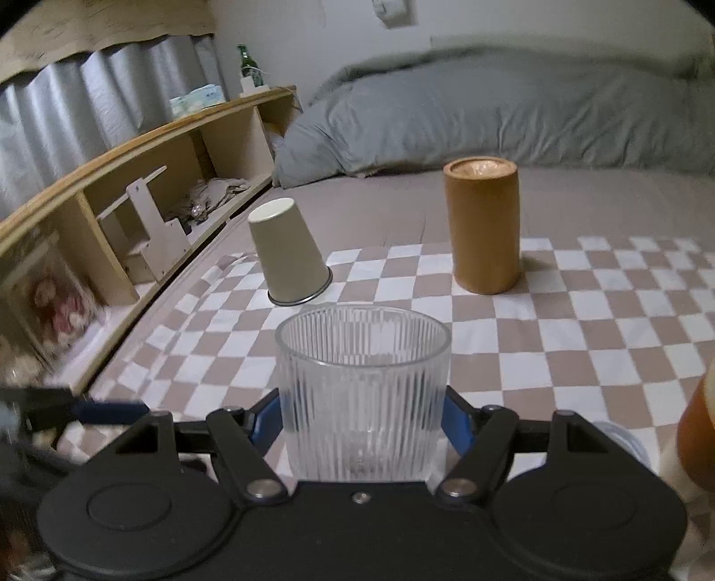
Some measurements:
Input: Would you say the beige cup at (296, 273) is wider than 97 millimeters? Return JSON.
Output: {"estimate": false}
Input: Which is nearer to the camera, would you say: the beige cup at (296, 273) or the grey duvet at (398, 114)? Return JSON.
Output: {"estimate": "beige cup"}
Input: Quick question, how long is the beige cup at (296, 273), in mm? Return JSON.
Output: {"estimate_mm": 121}
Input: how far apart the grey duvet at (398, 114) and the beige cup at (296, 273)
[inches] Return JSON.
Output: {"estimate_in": 27.5}
